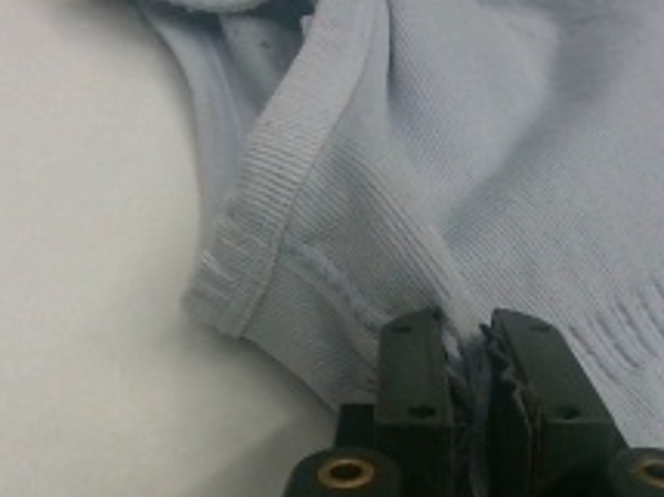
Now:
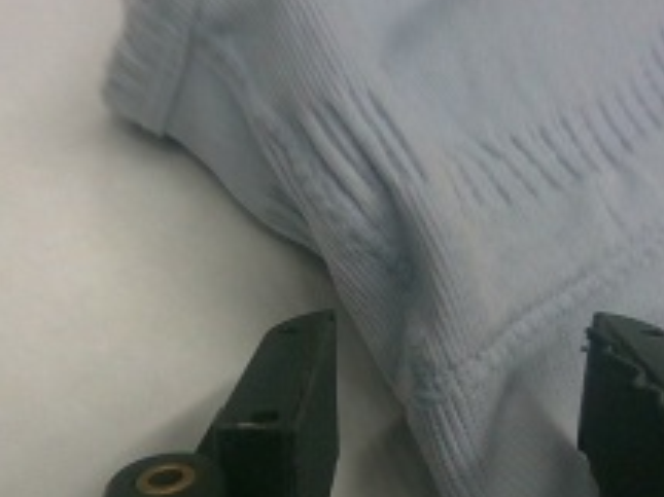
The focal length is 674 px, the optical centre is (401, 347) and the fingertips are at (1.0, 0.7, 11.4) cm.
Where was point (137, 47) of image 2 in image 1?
[223, 260]
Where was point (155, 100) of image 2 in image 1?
[239, 306]
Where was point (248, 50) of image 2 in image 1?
[341, 258]
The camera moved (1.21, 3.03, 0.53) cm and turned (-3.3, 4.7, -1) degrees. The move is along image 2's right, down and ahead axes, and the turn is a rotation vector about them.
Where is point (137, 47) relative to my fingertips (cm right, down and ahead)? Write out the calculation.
In image 1: (223, 260)
Lens distortion: small
Corrected for the turn = (223, 260) rotated by (3.3, -4.7, 1) degrees = (162, 214)
Shift in y = 214 - 47 = 167 px
Pixels from centre = 214 - 347 = -133 px
Depth = (focal length · move down - pixels from centre · move ahead) / shift = (674 · 3.03 - (-133) · 0.53) / 167 = (2042.22 - (-70.49)) / 167 = 2112.71 / 167 = 12.7 cm
Right of the camera = (x - centre x) · depth / focal length = (137 - 401) · 12.7 / 674 = -5.0 cm
Down from the camera = (y - centre y) · depth / focal length = (47 - 347) · 12.7 / 674 = -5.7 cm
From the fingertips = (right, down, depth) - fingertips = (-5.0, -5.7, 12.7) - (1.0, 0.7, 11.4) = (-6.0, -6.4, 1.3) cm
Between the fingers? no
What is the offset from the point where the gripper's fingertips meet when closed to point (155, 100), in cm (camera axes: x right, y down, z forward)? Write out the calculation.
In image 1: (239, 306)
Lens distortion: small
Corrected for the turn = (239, 306) rotated by (3.3, -4.7, 1) degrees = (179, 262)
Shift in y = 262 - 100 = 162 px
Pixels from centre = 262 - 347 = -85 px
Depth = (focal length · move down - pixels from centre · move ahead) / shift = (674 · 3.03 - (-85) · 0.53) / 162 = (2042.22 - (-45.05)) / 162 = 2087.27 / 162 = 12.9 cm
Right of the camera = (x - centre x) · depth / focal length = (155 - 401) · 12.9 / 674 = -4.7 cm
Down from the camera = (y - centre y) · depth / focal length = (100 - 347) · 12.9 / 674 = -4.7 cm
From the fingertips = (right, down, depth) - fingertips = (-4.7, -4.7, 12.9) - (1.0, 0.7, 11.4) = (-5.7, -5.4, 1.5) cm
Between the fingers? no
